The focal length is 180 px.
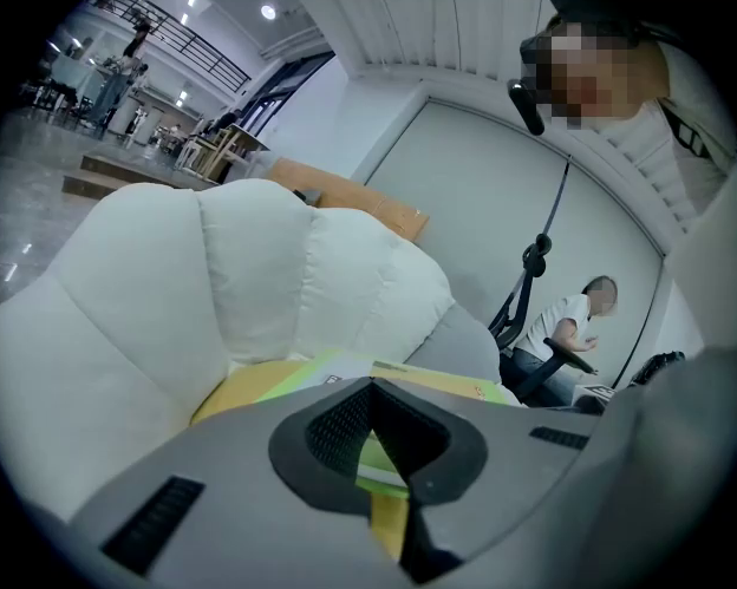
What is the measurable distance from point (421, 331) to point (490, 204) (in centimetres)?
147.3

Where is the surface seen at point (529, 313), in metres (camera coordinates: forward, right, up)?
(1.106, 1.261, -0.152)

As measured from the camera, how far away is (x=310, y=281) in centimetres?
32.5

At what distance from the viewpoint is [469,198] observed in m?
1.268

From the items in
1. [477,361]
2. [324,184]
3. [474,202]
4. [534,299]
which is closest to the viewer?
[477,361]

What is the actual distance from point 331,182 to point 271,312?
5.185 feet

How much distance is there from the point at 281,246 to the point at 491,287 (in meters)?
1.457

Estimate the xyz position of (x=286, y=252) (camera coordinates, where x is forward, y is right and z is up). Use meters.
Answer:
(0.284, -0.140, 0.072)

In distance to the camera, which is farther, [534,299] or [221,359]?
[534,299]

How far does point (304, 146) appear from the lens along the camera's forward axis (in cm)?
162.8

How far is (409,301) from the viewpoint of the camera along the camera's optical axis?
0.384m

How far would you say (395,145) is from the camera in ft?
4.928

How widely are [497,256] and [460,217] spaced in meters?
0.440

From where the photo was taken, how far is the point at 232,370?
0.210 metres

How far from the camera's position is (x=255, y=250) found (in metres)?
0.236

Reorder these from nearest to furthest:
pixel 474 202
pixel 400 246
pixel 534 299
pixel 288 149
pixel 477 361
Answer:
pixel 477 361 → pixel 400 246 → pixel 534 299 → pixel 474 202 → pixel 288 149

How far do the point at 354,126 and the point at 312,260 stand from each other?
201.6 centimetres

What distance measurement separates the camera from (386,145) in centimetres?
147.7

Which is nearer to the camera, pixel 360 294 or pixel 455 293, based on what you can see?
pixel 360 294

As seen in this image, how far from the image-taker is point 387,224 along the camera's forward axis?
127.2cm

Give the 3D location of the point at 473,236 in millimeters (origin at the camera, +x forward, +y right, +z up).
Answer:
(1270, 840, 466)

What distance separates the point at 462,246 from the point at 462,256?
8.8 centimetres

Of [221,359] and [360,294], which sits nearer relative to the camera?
[221,359]
